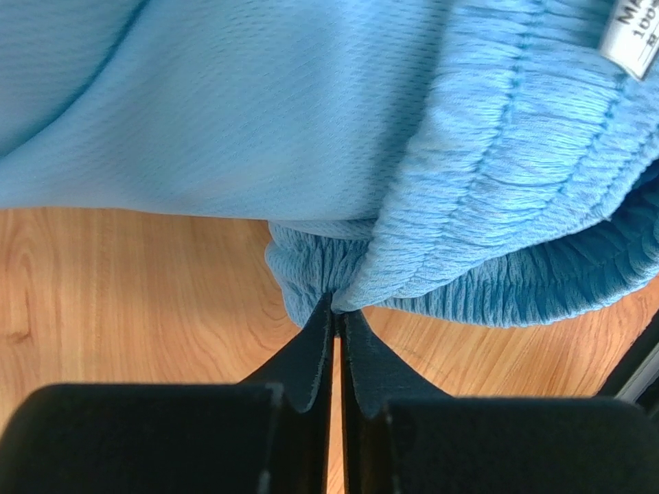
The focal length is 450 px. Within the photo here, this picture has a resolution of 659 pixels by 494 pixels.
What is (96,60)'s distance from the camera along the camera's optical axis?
102 millimetres

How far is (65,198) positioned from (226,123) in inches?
1.99

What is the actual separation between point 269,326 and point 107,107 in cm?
10.2

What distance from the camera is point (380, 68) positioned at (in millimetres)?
96

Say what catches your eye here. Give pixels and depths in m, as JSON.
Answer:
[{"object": "shorts", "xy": [308, 103], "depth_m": 0.098}]

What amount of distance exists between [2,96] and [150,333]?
97mm

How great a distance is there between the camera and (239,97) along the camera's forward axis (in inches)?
3.88

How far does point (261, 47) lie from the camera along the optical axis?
0.095 metres

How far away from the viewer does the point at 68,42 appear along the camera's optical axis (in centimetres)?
10.0

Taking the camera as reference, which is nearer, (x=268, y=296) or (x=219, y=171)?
(x=219, y=171)

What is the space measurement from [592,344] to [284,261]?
0.499ft

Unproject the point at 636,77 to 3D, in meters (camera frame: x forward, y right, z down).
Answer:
(0.090, 0.064, -0.035)

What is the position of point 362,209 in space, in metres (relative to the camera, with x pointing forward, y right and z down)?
(0.112, 0.008, -0.009)

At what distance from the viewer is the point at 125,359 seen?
0.178 metres

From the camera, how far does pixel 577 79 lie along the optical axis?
0.301ft

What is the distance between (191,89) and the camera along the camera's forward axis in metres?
0.099

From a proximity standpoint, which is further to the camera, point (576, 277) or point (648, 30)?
point (576, 277)

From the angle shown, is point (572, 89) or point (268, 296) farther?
point (268, 296)
